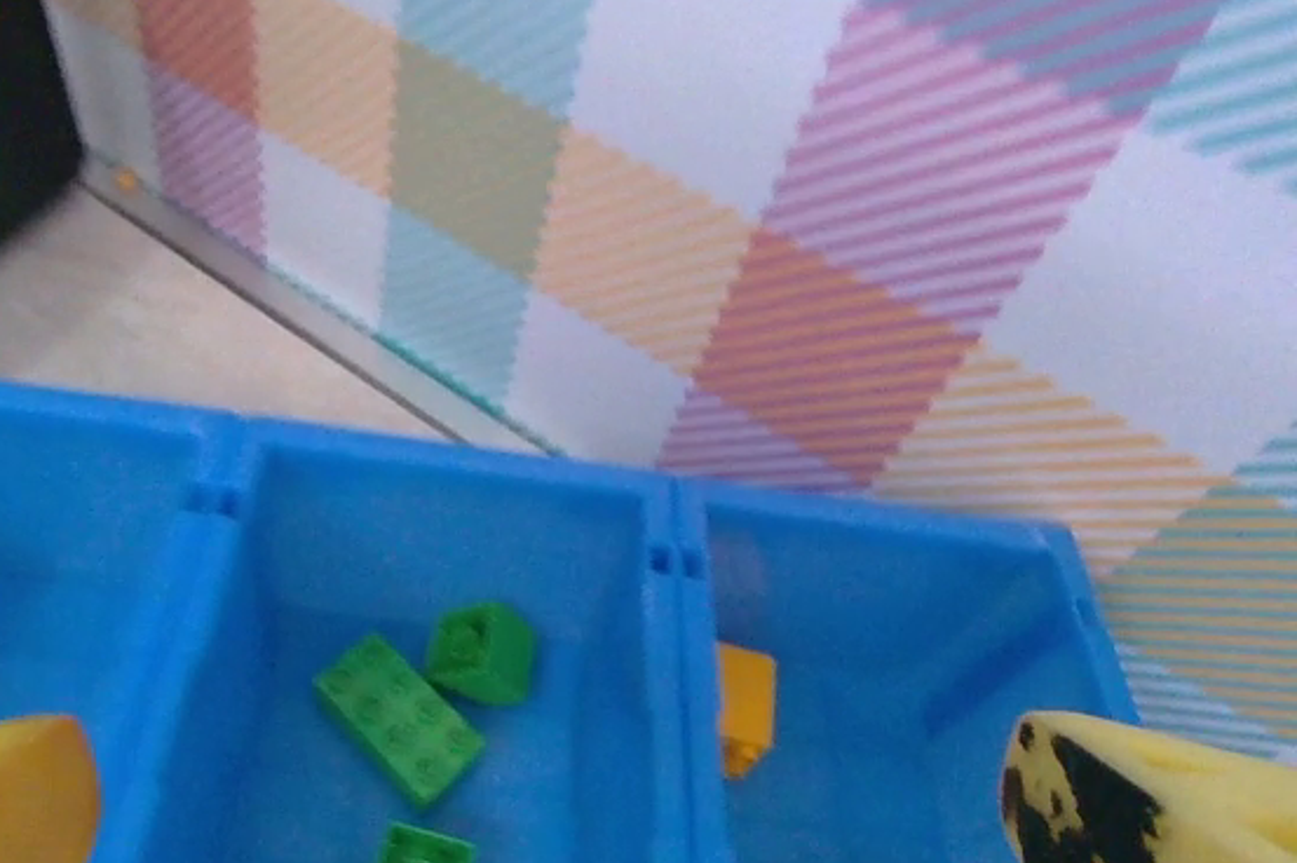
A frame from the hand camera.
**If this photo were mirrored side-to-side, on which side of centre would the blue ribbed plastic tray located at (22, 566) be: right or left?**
right

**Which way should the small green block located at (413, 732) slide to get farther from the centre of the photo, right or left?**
left

